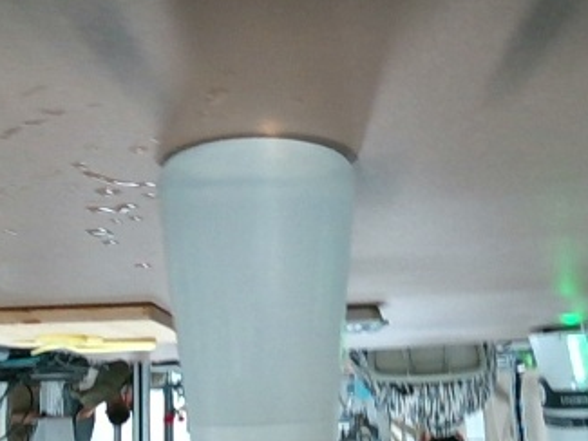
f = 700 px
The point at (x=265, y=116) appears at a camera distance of 21.1 centimeters.
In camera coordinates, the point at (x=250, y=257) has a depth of 22.7 centimeters.
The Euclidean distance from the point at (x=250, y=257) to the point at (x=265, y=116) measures 4.6 centimeters.
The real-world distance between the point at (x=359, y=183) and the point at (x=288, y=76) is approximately 11.0 centimeters.
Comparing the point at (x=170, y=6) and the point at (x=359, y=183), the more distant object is the point at (x=359, y=183).
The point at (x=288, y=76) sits 18.2 centimeters from the camera.
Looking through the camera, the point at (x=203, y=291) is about 23.4 centimeters away.
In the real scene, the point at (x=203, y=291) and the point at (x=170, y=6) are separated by 11.2 centimeters, point to point.
